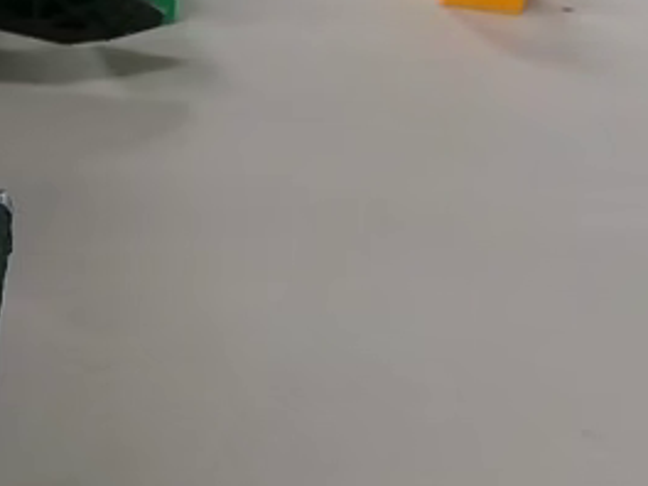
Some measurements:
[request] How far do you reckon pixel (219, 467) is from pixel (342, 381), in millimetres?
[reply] 36
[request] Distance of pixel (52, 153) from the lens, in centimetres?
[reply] 25.4
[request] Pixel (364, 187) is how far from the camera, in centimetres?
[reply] 26.7
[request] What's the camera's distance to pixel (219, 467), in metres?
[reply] 0.201
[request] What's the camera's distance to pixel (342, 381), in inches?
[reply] 8.7
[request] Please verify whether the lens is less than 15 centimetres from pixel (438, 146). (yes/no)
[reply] no
